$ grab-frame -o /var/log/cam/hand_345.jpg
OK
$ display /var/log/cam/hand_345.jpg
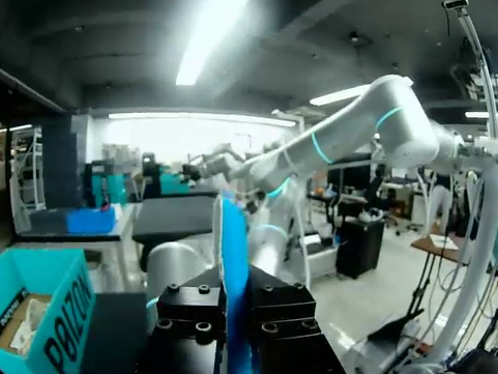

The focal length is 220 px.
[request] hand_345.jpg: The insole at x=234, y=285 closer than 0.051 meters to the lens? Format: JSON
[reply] {"value": false}
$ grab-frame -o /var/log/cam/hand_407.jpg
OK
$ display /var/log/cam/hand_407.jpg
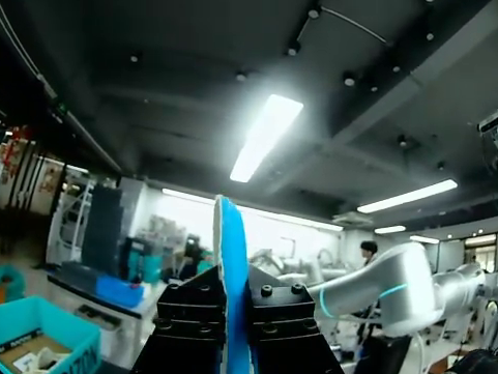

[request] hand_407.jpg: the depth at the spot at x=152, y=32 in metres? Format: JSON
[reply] {"value_m": 1.67}
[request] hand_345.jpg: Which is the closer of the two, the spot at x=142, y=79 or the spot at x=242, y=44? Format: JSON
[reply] {"value": "spot at x=242, y=44"}
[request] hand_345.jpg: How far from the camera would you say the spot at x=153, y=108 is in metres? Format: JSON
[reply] {"value_m": 4.23}
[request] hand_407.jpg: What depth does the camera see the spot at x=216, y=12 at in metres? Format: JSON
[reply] {"value_m": 1.45}
